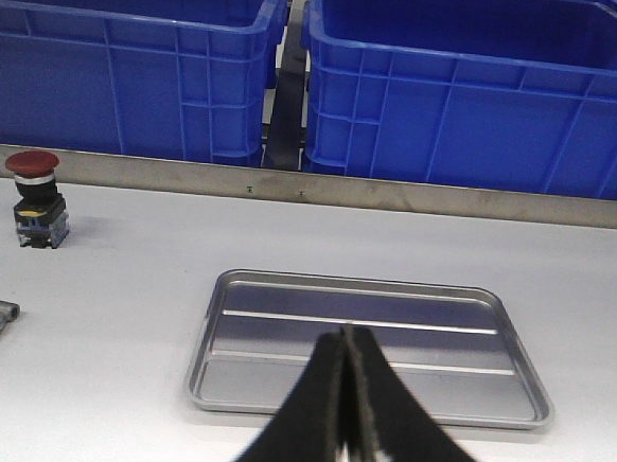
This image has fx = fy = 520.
> How much further along its pointing direction must the tool tip go to reach the level of the red push button at column 29, row 164?
Options: 19.0 cm | 52.0 cm | 86.1 cm | 31.4 cm
31.4 cm
> Teleop check — nudging the hand 49 cm forward, would it still be short of the tray at column 448, row 339?
Options: No | Yes
No
> Figure out whether the red push button at column 29, row 164 lies left or right of the hand.
Options: left | right
left
> Side offset from my fingertips to the tray at column 448, row 339?
Options: left 8.2 cm | right 8.2 cm
right 8.2 cm
